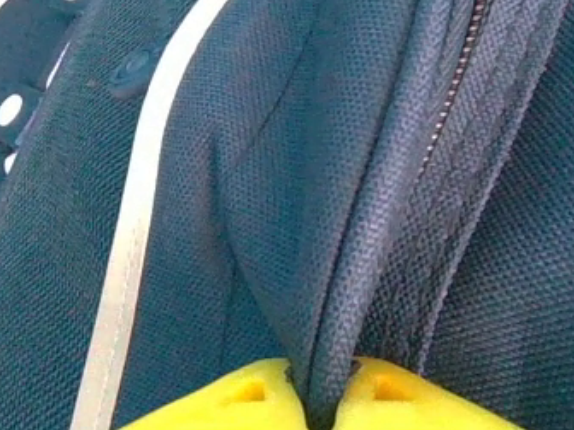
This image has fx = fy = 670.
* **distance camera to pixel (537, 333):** 8.6 cm
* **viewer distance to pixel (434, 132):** 8.7 cm
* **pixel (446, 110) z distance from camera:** 8.8 cm
